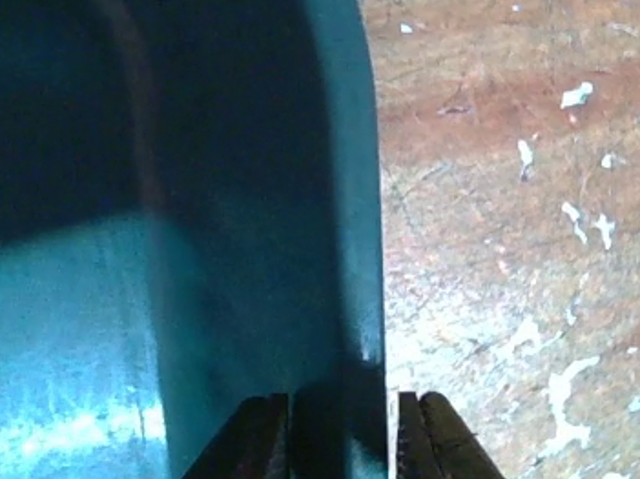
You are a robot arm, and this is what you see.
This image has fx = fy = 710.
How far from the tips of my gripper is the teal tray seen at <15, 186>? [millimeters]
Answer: 67 millimeters.
